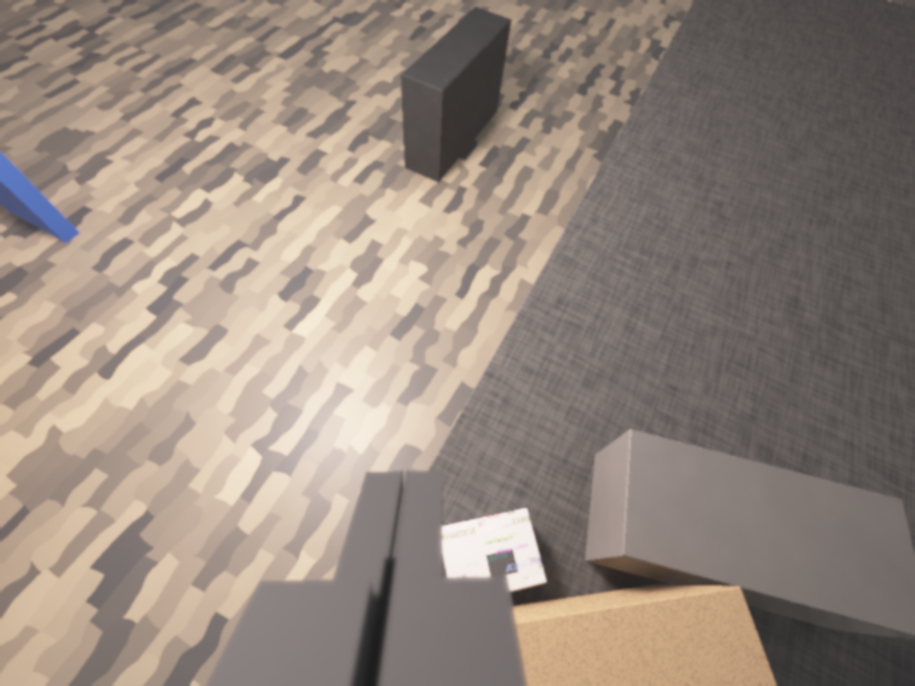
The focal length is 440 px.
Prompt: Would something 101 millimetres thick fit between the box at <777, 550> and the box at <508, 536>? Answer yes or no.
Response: No.

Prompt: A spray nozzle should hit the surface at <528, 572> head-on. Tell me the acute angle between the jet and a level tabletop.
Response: About 90 degrees.

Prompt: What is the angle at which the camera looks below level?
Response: About 61 degrees.

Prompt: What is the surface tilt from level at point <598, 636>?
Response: About 0 degrees.

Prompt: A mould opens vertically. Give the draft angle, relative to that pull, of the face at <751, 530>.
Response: About 90 degrees.

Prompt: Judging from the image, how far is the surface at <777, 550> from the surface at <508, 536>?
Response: About 220 millimetres.

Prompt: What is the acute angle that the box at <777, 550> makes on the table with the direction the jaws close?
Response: About 15 degrees.

